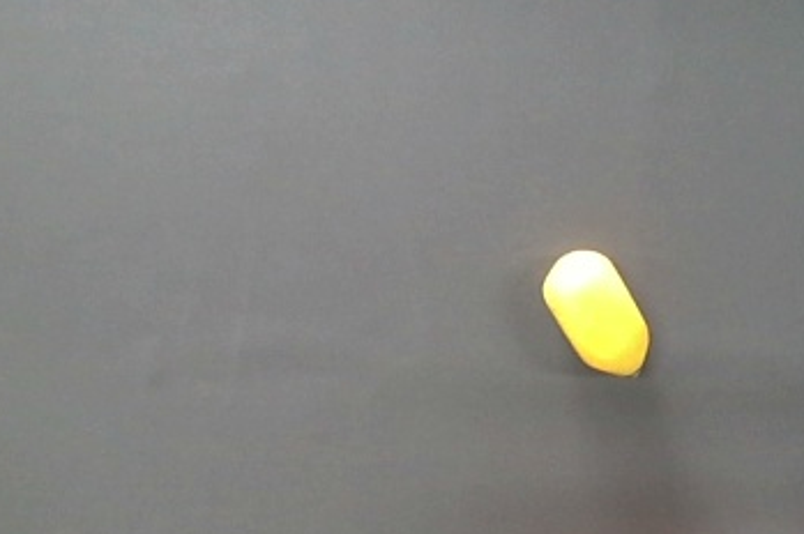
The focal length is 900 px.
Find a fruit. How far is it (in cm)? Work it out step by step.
Position in the image: (597, 311)
Endpoints: (562, 254), (633, 373)
Size in the image = √((633 − 562)² + (373 − 254)²) = 139 px
True size ≈ 8.8 cm
Distance from the camera = focal length × true size ÷ size in the image = 900 × 8.8 ÷ 139 = 57.0 cm
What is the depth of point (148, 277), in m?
0.576
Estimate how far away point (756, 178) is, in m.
0.563
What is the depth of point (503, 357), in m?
0.589
